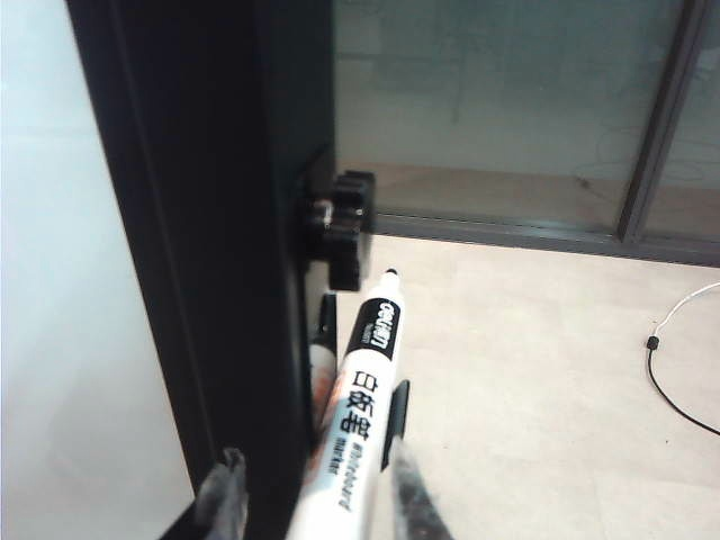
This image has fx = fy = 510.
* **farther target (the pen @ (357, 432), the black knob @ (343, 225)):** The pen.
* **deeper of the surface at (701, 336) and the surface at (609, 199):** The surface at (609, 199).
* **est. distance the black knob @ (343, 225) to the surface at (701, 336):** 6 feet.
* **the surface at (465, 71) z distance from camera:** 5 feet.
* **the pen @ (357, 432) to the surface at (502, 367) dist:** 4 feet.
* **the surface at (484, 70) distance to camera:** 5 feet.
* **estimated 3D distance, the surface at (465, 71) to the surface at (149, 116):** 5 feet.
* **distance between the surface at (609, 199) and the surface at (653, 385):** 2 feet.
